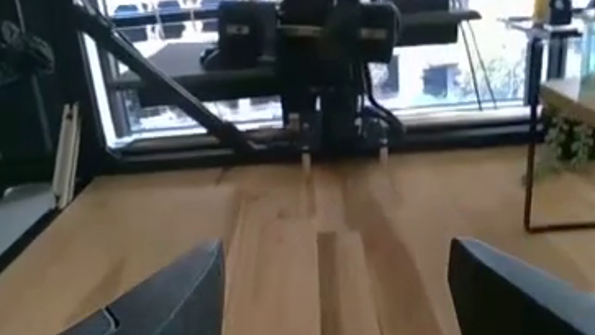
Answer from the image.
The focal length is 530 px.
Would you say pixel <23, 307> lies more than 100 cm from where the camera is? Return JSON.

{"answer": false}

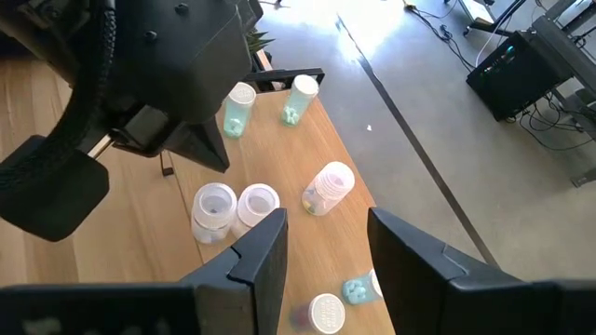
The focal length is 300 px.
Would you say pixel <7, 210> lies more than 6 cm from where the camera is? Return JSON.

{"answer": true}

